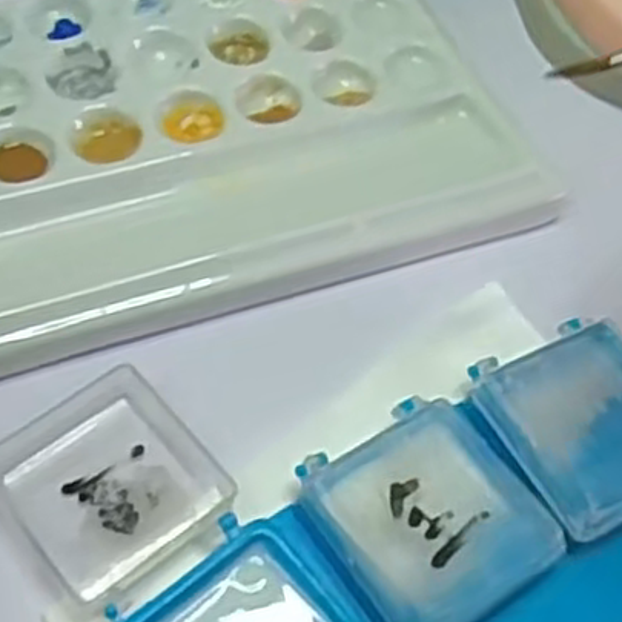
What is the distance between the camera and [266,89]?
286 mm

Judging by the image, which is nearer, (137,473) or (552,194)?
(137,473)

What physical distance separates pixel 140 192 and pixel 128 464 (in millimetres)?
77

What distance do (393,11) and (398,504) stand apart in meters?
0.161

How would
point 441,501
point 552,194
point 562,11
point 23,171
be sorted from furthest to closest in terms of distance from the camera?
point 562,11 > point 552,194 > point 23,171 > point 441,501

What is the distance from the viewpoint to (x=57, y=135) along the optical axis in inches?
10.47

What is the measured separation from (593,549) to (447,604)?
0.043m

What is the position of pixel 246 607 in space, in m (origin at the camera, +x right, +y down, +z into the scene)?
(-0.013, 0.058, 0.207)

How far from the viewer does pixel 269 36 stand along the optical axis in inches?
11.75

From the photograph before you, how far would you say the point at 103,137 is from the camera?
267mm

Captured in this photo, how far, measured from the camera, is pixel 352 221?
28.4cm

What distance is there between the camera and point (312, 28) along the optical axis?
0.306 metres

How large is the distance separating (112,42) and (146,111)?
0.091 ft

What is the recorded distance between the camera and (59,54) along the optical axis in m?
0.281

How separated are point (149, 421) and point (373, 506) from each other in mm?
56

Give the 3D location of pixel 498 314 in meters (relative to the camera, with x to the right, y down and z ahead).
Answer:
(0.047, 0.000, 0.262)

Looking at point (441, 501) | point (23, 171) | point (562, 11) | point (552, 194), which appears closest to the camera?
point (441, 501)

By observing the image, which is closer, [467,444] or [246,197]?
[467,444]

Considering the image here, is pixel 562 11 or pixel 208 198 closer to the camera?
pixel 208 198

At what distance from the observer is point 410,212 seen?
0.939 ft

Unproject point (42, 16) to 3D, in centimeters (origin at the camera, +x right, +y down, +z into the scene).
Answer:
(-7.8, -8.6, 28.8)

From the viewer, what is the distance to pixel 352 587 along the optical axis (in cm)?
21.0

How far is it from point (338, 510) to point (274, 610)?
0.077ft
